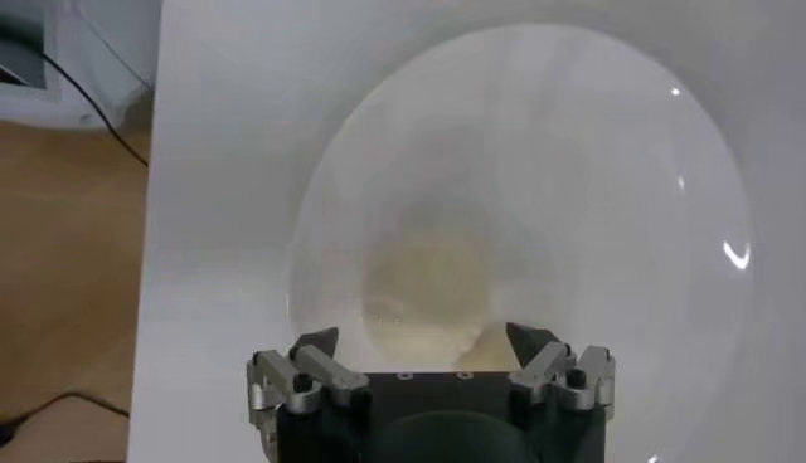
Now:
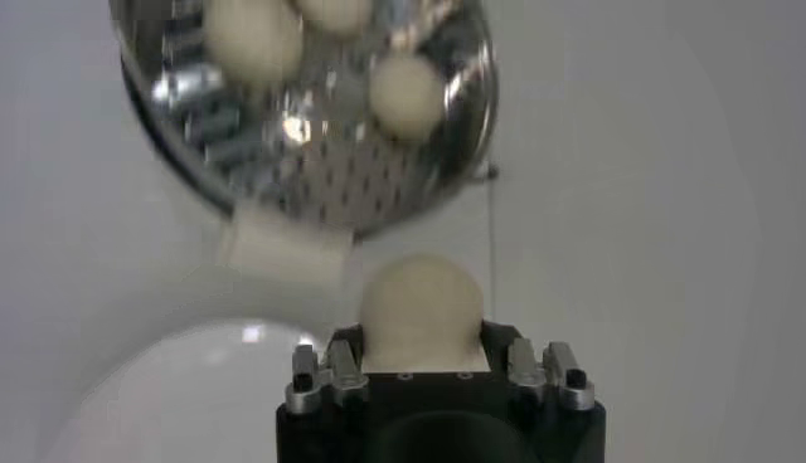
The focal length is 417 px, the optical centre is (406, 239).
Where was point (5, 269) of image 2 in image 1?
out of view
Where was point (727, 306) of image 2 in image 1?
out of view
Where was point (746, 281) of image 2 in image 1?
out of view
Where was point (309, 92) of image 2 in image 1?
out of view
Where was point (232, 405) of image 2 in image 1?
[544, 186]
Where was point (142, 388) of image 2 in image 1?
[432, 121]
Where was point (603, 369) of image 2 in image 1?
out of view
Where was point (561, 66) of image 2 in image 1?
out of view
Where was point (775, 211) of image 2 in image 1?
out of view
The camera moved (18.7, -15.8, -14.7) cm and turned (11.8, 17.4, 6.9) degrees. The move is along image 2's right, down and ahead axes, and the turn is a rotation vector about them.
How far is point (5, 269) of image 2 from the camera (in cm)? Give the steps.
Same point in image 1: out of view, so can't triangulate
Depth by eye ≈ 36.8 cm
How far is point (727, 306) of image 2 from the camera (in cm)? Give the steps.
Same point in image 1: out of view, so can't triangulate
Depth by eye ≈ 78.7 cm
